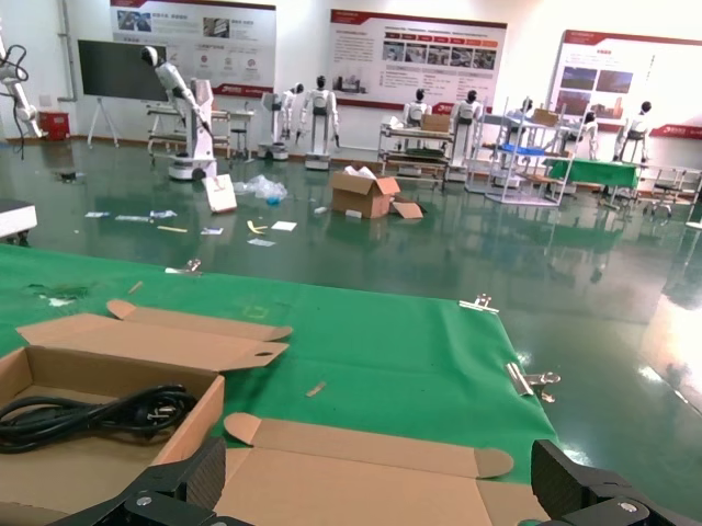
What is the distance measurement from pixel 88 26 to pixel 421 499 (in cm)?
818.5

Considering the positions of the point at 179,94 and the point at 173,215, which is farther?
the point at 179,94

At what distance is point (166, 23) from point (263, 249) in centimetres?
506.5

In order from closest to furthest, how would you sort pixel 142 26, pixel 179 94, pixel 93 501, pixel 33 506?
pixel 33 506 < pixel 93 501 < pixel 179 94 < pixel 142 26

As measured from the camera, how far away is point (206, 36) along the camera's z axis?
6.414 meters

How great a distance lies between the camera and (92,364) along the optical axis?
497mm

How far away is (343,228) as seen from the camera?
414.7 centimetres

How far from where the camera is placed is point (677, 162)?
240.53 inches

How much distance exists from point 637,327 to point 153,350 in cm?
300.2

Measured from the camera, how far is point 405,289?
115.47 inches

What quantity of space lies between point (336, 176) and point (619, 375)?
3242 mm

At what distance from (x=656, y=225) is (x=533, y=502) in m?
6.201

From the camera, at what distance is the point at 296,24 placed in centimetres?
632.9

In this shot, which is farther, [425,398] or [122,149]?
[122,149]

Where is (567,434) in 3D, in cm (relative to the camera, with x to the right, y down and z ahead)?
(87.6, 69.0, 174.1)

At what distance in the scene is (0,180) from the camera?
468.7 centimetres

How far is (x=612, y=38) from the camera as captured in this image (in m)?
5.749

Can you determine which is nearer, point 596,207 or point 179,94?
point 179,94

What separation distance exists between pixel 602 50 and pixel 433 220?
3.709 metres

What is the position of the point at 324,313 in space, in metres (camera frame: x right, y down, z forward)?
(-0.052, 0.086, 0.771)

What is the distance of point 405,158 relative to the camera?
6.442m

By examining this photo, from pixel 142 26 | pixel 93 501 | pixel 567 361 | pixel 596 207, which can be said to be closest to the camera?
pixel 93 501

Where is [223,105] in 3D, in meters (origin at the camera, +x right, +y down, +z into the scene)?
(-2.047, -2.523, 6.733)
